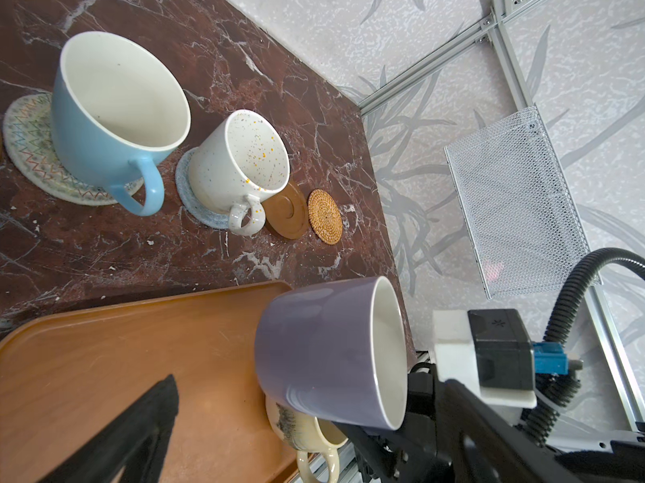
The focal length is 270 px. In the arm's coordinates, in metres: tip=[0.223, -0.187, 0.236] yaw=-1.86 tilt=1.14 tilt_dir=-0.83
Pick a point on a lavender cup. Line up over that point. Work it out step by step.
Lavender cup: pixel (331, 369)
Spot straight below the gripper: (104, 384)
Gap right in the image ≈ 0.059 m
Gap up in the image ≈ 0.009 m
Image right, in the arm's axes = (cos(yaw), sin(yaw)) = (cos(-1.86), sin(-1.86)) = (-0.285, -0.958)
Image up, in the arm's axes = (-sin(yaw), cos(yaw)) = (0.958, -0.285)
Move = gap right · image right + gap up · image up = 0.059 · (-0.285, -0.958) + 0.009 · (0.958, -0.285) = (-0.008, -0.059) m
Goal = tip + move = (0.223, -0.187) + (-0.008, -0.059) = (0.215, -0.246) m
Length of the move = √((-0.008)² + (-0.059)²) = 0.060 m
Lined up before moving (within 0.02 m)? 0.060 ≥ 0.02, so no
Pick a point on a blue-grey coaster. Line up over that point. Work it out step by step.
Blue-grey coaster: pixel (216, 220)
Spot straight below the gripper: (104, 384)
Gap right in the image ≈ 0.076 m
Gap up in the image ≈ 0.174 m
Image right, in the arm's axes = (cos(yaw), sin(yaw)) = (cos(-1.86), sin(-1.86)) = (-0.285, -0.958)
Image up, in the arm's axes = (-sin(yaw), cos(yaw)) = (0.958, -0.285)
Move = gap right · image right + gap up · image up = 0.076 · (-0.285, -0.958) + 0.174 · (0.958, -0.285) = (0.145, -0.122) m
Goal = tip + move = (0.223, -0.187) + (0.145, -0.122) = (0.368, -0.309) m
Length of the move = √(0.145² + (-0.122)²) = 0.189 m
Lined up before moving (within 0.02 m)? 0.189 ≥ 0.02, so no
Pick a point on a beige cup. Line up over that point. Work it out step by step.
Beige cup: pixel (313, 435)
Spot straight below the gripper: (104, 384)
Gap right in the image ≈ 0.169 m
Gap up in the image ≈ -0.047 m
Image right, in the arm's axes = (cos(yaw), sin(yaw)) = (cos(-1.86), sin(-1.86)) = (-0.285, -0.958)
Image up, in the arm's axes = (-sin(yaw), cos(yaw)) = (0.958, -0.285)
Move = gap right · image right + gap up · image up = 0.169 · (-0.285, -0.958) + (-0.047) · (0.958, -0.285) = (-0.093, -0.149) m
Goal = tip + move = (0.223, -0.187) + (-0.093, -0.149) = (0.130, -0.336) m
Length of the move = √((-0.093)² + (-0.149)²) = 0.176 m
Lined up before moving (within 0.02 m)? 0.176 ≥ 0.02, so no
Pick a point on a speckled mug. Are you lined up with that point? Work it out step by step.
Speckled mug: pixel (253, 145)
Spot straight below the gripper: (104, 384)
Gap right in the image ≈ 0.077 m
Gap up in the image ≈ 0.253 m
Image right, in the arm's axes = (cos(yaw), sin(yaw)) = (cos(-1.86), sin(-1.86)) = (-0.285, -0.958)
Image up, in the arm's axes = (-sin(yaw), cos(yaw)) = (0.958, -0.285)
Move = gap right · image right + gap up · image up = 0.077 · (-0.285, -0.958) + 0.253 · (0.958, -0.285) = (0.220, -0.146) m
Goal = tip + move = (0.223, -0.187) + (0.220, -0.146) = (0.443, -0.333) m
Length of the move = √(0.220² + (-0.146)²) = 0.264 m
Lined up (within 0.02 m)? 0.264 ≥ 0.02, so no
